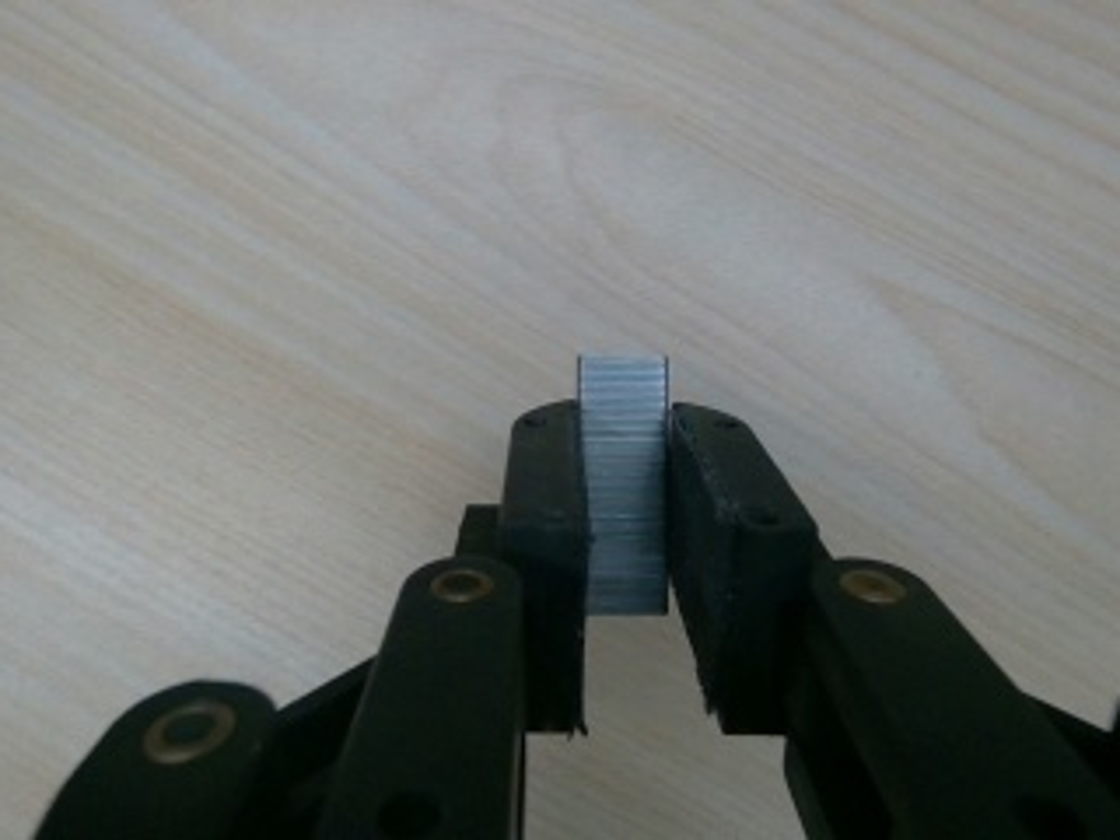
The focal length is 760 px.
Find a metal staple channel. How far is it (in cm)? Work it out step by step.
Pixel: (624, 379)
Edge pixels: (623, 358), (623, 614)
Size in pixels = 614 - 358 = 256 px
True size ~ 3.2 cm
Distance = focal length * true size / size in pixels = 760 * 3.2 / 256 = 9.5 cm
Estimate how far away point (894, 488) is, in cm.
14.6
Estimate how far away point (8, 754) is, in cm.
13.5
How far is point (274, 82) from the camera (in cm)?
15.2
